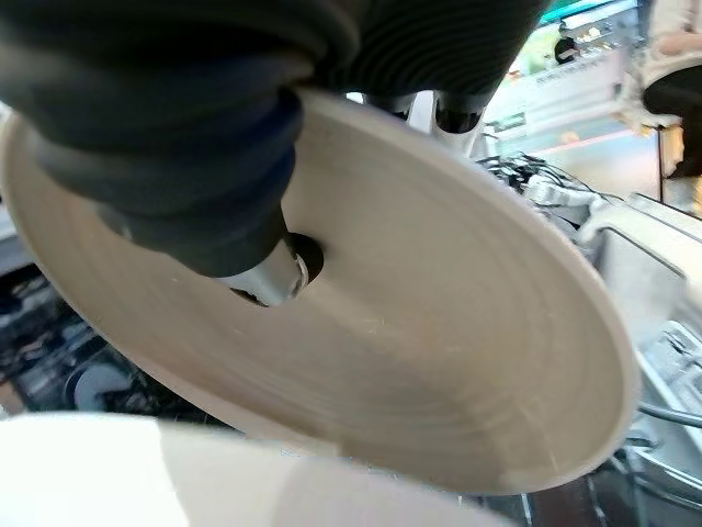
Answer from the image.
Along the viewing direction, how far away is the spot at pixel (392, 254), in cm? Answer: ~10.0 cm.
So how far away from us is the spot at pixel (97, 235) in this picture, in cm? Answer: ~11.9 cm.
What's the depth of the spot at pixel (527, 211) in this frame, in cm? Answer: ~7.0 cm.
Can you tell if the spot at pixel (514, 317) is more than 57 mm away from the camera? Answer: Yep.
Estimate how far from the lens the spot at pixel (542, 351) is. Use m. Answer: ~0.099 m.
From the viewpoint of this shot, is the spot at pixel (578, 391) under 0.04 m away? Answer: Nope.
